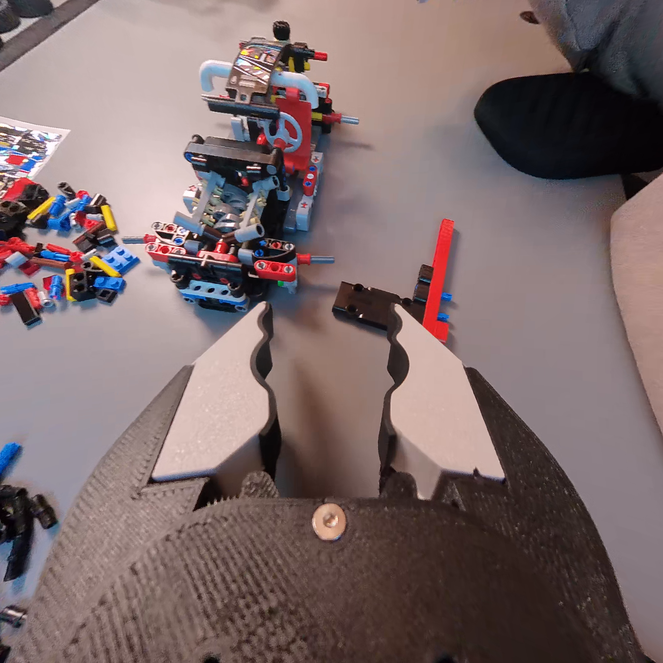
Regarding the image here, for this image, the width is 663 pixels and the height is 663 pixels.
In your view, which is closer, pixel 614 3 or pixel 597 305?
pixel 597 305

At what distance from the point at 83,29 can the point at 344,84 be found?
290 mm

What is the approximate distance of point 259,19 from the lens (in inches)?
13.02

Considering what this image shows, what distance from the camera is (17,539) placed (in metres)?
0.122

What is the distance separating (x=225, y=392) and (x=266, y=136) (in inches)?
6.75

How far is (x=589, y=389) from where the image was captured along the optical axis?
169mm

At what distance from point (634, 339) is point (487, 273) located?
9.7 cm

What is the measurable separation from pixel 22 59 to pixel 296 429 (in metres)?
0.442

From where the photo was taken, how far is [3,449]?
135 mm

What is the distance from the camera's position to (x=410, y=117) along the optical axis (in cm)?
27.0

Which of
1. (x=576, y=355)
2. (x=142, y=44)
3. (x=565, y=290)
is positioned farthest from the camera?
(x=142, y=44)

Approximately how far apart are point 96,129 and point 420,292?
30.3 centimetres

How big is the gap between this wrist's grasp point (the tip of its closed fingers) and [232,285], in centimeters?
5.7

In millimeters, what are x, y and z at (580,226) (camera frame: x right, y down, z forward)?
(201, -85, 224)

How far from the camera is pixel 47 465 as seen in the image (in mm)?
137

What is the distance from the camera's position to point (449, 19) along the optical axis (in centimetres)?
35.9

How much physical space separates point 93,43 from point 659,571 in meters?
0.601

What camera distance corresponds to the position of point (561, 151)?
0.761ft

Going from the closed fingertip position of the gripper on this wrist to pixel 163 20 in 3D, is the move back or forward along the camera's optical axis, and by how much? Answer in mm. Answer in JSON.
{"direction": "forward", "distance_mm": 164}

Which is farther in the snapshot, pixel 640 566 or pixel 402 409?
pixel 640 566

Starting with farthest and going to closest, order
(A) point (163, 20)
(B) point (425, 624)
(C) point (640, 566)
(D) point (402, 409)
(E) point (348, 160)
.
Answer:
1. (A) point (163, 20)
2. (E) point (348, 160)
3. (C) point (640, 566)
4. (D) point (402, 409)
5. (B) point (425, 624)

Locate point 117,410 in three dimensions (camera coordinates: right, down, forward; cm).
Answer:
(-11.5, 4.3, 15.0)

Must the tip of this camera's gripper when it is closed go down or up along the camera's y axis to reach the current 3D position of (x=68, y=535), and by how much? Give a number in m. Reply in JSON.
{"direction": "down", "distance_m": 0.052}

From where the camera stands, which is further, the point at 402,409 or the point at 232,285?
the point at 232,285

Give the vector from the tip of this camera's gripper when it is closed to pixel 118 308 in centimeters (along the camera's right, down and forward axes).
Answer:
(-13.3, 0.0, 2.1)

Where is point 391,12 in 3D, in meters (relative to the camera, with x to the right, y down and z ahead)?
(0.077, -0.410, 0.357)

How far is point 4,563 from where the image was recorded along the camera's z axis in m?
0.121
